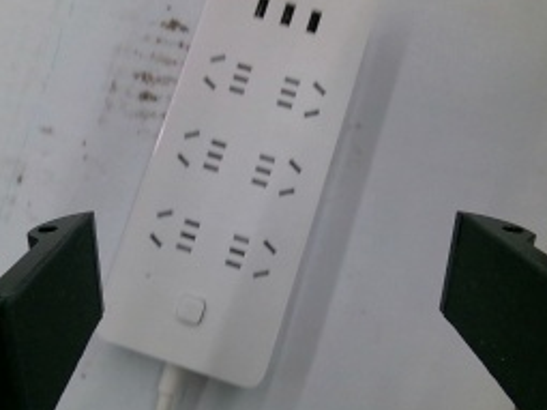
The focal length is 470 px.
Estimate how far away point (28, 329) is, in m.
0.074
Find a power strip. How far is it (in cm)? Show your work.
Pixel: (204, 271)
Edge pixels: (160, 139), (320, 190)
Apparent size = √((320 - 160)² + (190 - 139)²) = 168 px
Real size ≈ 8.3 cm
Depth = focal length · real size / apparent size = 470 · 8.3 / 168 = 23.2 cm
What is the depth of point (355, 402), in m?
0.244
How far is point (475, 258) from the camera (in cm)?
9.8
